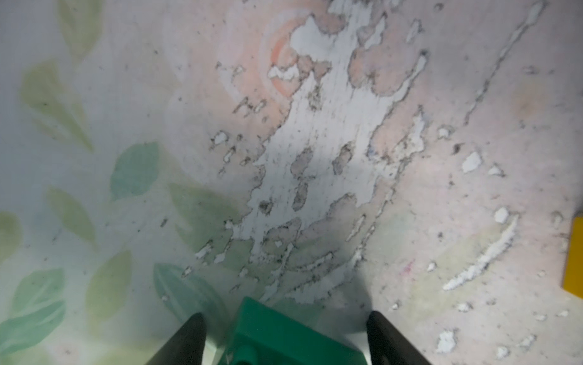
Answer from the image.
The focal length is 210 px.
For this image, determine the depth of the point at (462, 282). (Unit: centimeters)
Looks like 9.2 centimeters.
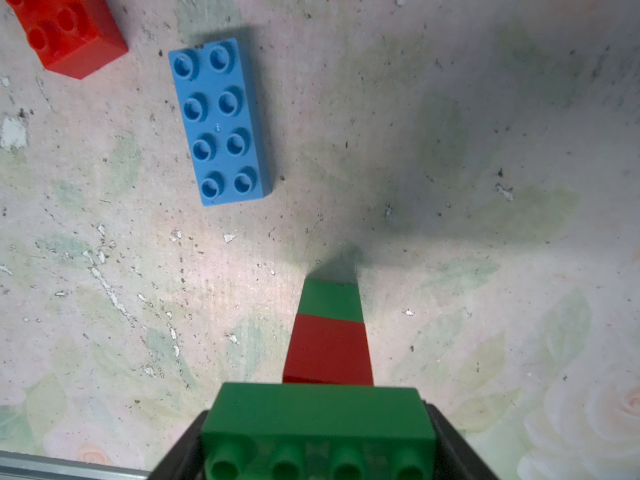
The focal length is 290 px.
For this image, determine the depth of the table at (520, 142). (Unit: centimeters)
Looks like 15.0 centimeters.
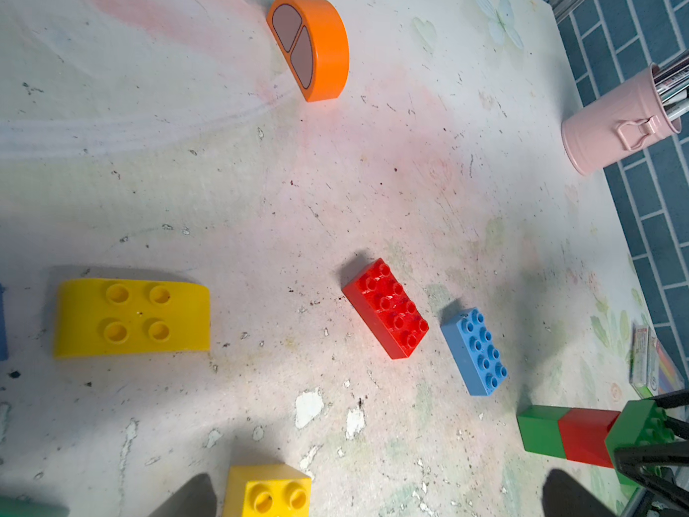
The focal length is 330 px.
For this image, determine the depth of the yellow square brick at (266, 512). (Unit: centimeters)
Looks like 14.4 centimeters.
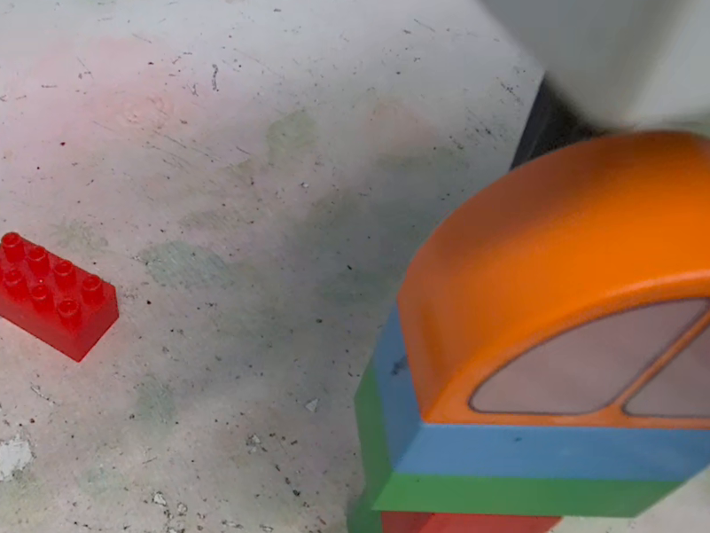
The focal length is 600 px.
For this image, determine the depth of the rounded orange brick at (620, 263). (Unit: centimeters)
Looks like 10.9 centimeters.
